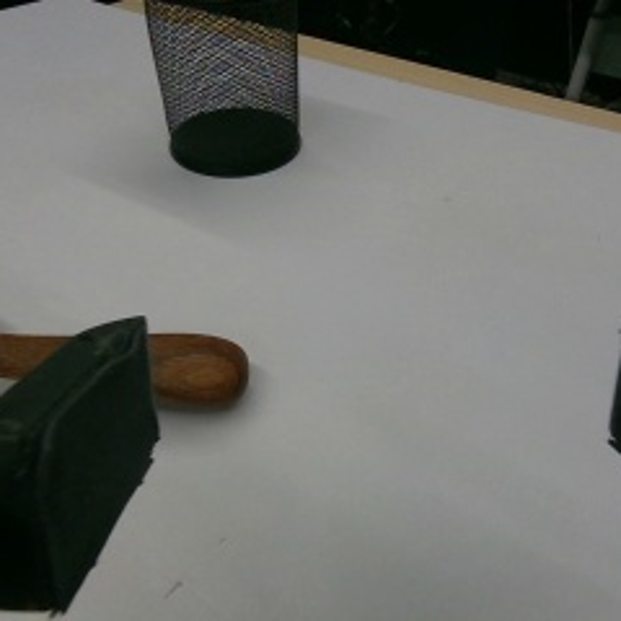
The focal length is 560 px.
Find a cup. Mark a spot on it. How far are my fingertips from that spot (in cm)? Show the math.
Where the fingertips would meet: at (377, 342), depth ≈ 11.2 cm
Cup: at (226, 50), depth ≈ 28.2 cm
Ahead = object depth - fingertip depth = 28.2 - 11.2 = 17.0 cm
Right of the fingertips ≈ -6.2 cm
Down from the fingertips ≈ -13.7 cm
Straight-line distance = sqrt(ahead^2 + right^2 + down^2) = sqrt(17.0^2 + (-6.2)^2 + (-13.7)^2) = 22.7 cm
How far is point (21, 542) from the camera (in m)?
0.062
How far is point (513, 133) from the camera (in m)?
0.379
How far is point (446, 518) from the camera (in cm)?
18.1
